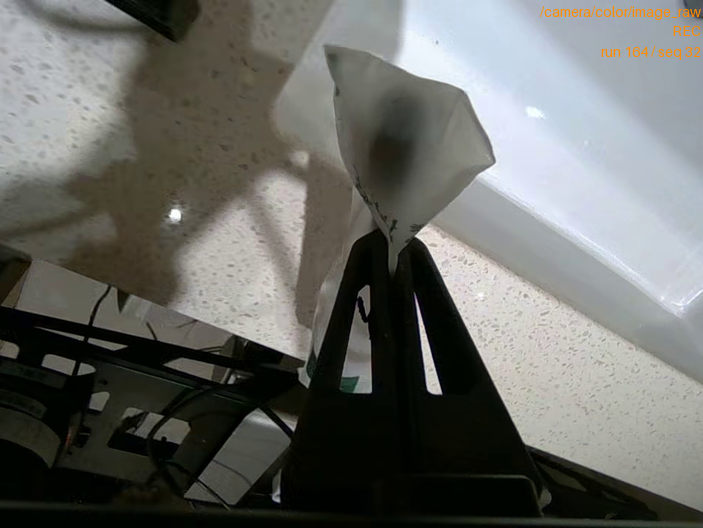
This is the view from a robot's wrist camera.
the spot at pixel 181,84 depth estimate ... 21.1cm
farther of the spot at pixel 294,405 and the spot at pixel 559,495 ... the spot at pixel 559,495
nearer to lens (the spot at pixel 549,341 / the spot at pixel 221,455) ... the spot at pixel 549,341
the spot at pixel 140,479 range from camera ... 42.3cm
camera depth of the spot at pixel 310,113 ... 22.6cm
